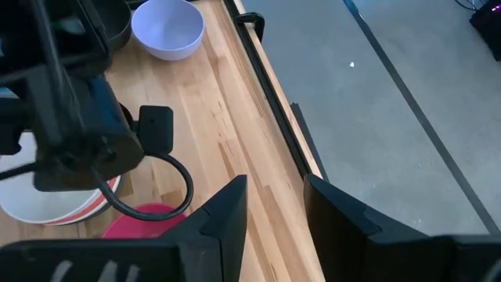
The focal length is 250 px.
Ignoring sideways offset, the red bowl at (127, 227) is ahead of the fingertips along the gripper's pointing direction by 22 cm.
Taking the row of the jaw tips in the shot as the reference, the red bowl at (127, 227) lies below it.
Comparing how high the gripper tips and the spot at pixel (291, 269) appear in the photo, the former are higher.
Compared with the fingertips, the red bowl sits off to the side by 21 cm to the left.
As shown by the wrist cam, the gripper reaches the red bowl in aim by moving down.
